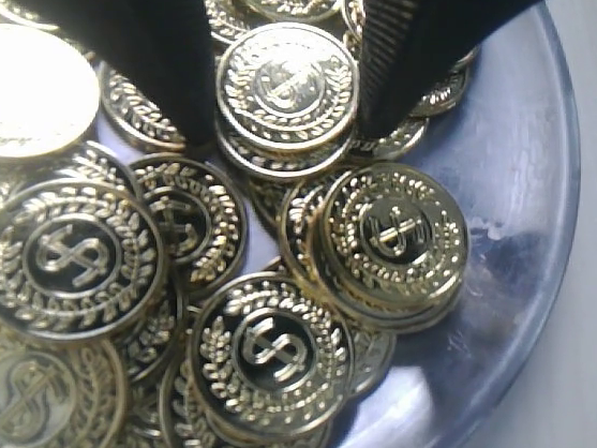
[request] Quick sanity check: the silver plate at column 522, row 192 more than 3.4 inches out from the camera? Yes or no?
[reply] yes
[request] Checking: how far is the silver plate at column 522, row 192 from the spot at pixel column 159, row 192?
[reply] approximately 3.4 inches
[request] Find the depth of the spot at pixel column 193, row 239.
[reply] approximately 4.6 inches
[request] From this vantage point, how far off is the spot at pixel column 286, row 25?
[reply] approximately 5.1 inches
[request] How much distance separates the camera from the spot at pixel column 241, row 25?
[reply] approximately 5.2 inches
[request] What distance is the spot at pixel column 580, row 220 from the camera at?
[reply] approximately 5.6 inches
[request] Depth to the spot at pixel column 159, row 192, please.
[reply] approximately 4.6 inches
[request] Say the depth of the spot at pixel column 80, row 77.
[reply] approximately 4.7 inches
